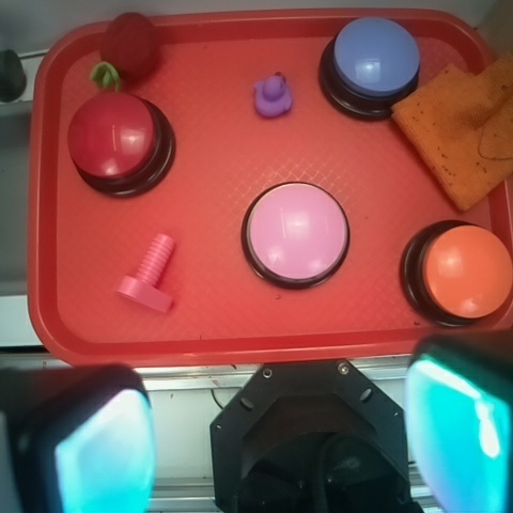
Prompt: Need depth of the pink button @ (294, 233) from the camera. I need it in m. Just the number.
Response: 0.255

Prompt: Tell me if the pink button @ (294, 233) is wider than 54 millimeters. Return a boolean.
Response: True

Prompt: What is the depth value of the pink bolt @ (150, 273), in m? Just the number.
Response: 0.265

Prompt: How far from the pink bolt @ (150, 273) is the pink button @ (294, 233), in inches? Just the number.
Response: 4.4

